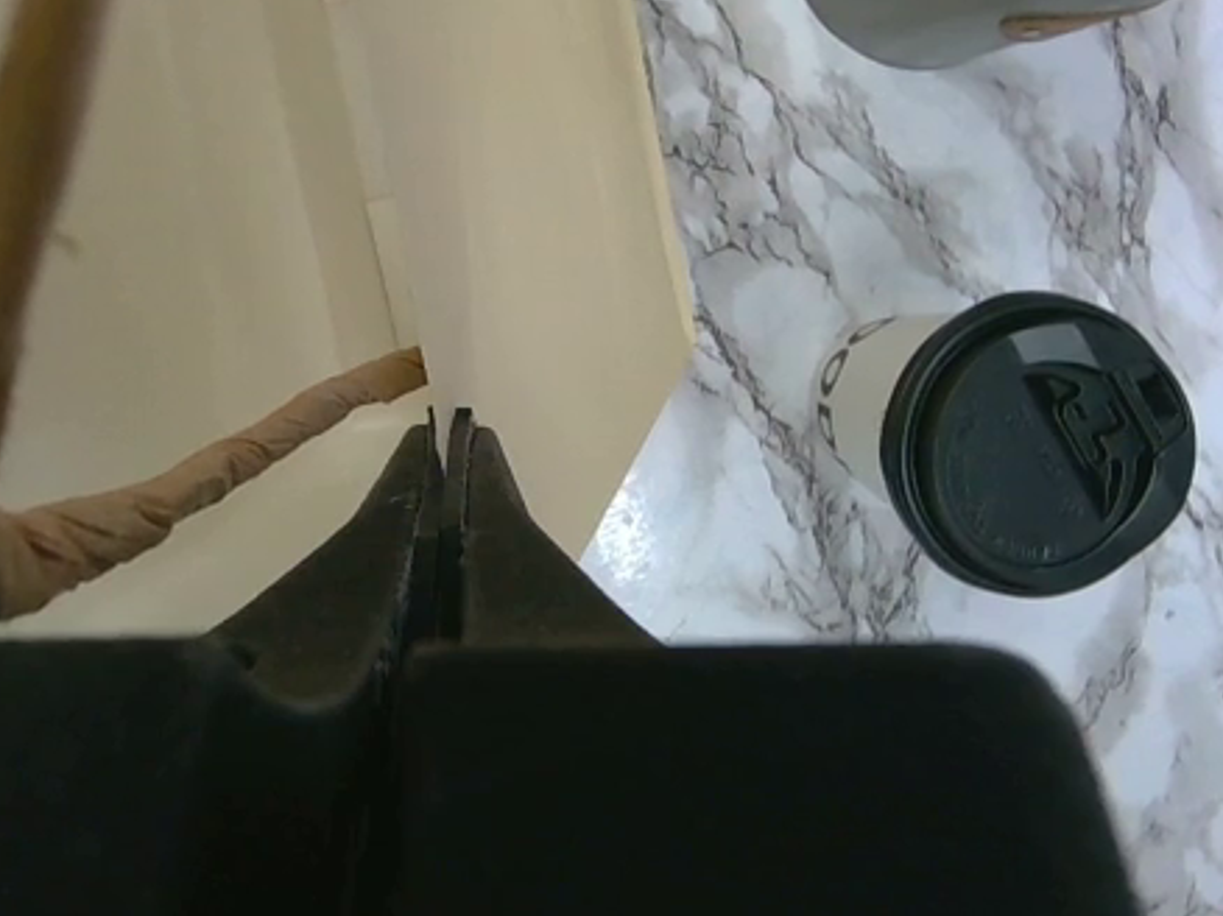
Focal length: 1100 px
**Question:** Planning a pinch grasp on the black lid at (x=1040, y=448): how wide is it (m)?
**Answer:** 0.084 m

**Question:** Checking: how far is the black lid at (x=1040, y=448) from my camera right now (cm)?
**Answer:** 31.4 cm

